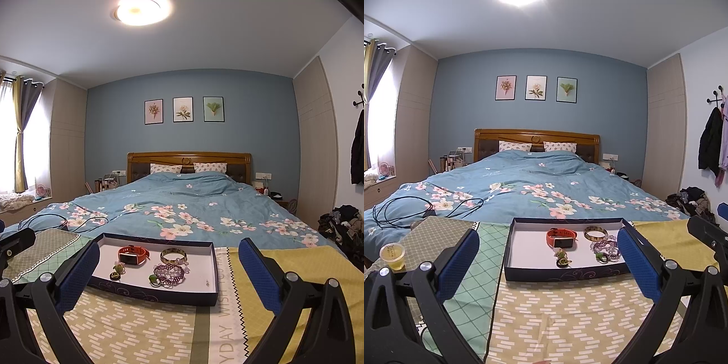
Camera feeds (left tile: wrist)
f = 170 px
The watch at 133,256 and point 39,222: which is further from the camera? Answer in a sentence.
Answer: Of the two, the watch at 133,256 and point 39,222, the farther is point 39,222.
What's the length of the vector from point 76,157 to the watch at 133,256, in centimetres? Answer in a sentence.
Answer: distance from point 76,157 to the watch at 133,256 is roughly 291.7cm
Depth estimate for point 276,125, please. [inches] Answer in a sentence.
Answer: The camera is separated from point 276,125 by 88.5in.
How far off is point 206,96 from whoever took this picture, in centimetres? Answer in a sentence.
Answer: Along the camera's viewing axis, point 206,96 is 237.9cm out.
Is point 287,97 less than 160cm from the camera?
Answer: No
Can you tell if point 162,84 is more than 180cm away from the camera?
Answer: Yes
